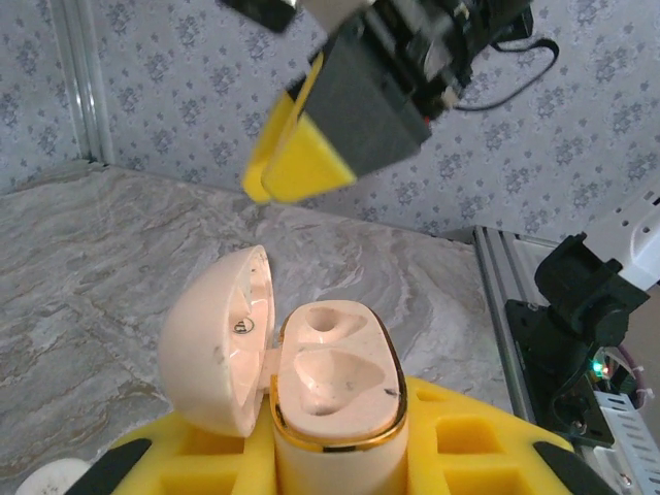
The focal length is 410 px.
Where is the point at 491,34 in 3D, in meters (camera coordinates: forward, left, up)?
(0.223, -0.087, 0.119)

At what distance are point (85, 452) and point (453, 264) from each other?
1.641ft

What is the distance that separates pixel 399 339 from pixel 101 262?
372mm

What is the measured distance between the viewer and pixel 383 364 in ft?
0.226

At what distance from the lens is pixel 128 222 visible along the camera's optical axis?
572mm

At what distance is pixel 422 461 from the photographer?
0.188 ft

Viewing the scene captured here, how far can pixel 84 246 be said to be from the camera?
510mm

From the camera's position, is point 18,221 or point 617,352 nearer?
point 617,352

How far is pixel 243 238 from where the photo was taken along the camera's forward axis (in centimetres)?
58.3

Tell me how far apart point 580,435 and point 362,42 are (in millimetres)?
408

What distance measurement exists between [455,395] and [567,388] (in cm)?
43.1

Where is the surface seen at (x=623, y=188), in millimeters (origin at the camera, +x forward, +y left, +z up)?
(660, -476, 99)

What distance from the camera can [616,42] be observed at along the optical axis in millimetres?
561

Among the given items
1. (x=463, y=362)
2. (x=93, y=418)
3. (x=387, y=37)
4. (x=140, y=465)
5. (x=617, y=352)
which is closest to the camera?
(x=140, y=465)

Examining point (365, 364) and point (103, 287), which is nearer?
point (365, 364)

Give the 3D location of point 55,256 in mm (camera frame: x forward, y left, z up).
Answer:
(489, 342, -10)

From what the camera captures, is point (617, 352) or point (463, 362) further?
point (617, 352)

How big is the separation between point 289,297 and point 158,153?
0.459 m

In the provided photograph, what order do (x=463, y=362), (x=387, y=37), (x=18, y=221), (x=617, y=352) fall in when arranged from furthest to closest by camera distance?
(x=18, y=221) > (x=617, y=352) > (x=463, y=362) > (x=387, y=37)

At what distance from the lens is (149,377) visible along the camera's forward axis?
0.372 meters

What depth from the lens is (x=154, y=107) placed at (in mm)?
721

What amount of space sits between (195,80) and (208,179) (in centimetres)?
18.0

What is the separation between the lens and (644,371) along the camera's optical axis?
1.571 ft
